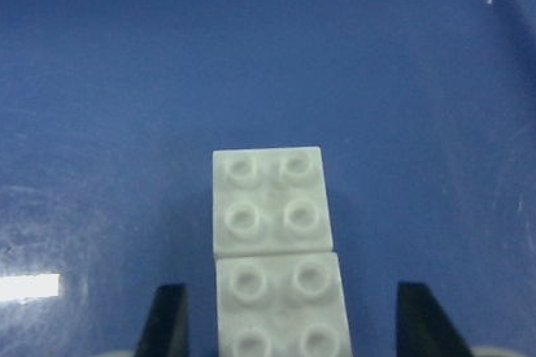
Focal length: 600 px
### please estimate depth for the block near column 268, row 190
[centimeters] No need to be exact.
approx. 17 cm

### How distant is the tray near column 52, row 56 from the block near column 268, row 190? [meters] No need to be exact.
approx. 0.11 m

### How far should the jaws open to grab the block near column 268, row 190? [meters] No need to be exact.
approx. 0.03 m

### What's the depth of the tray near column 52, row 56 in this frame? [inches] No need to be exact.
approx. 9 in

